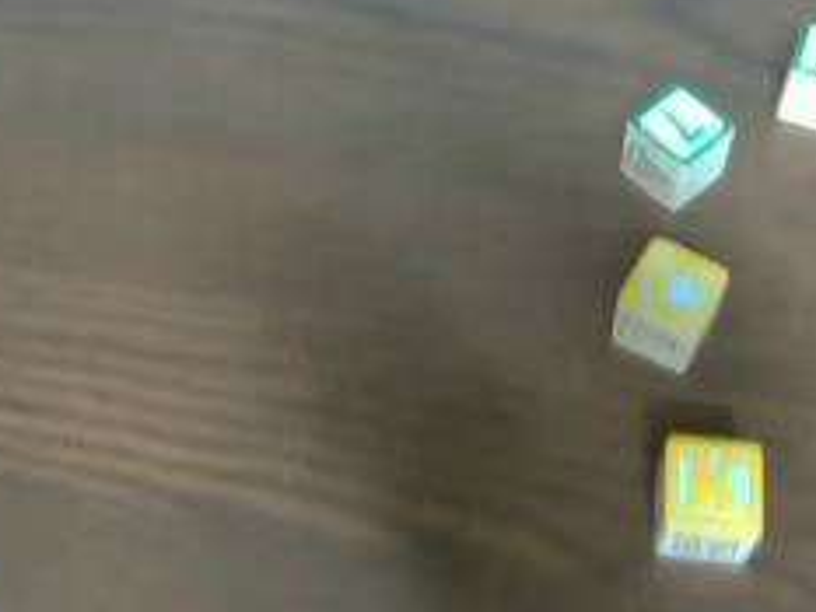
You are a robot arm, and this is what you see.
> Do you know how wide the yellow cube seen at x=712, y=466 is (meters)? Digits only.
0.03
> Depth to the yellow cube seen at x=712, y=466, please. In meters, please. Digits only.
0.36
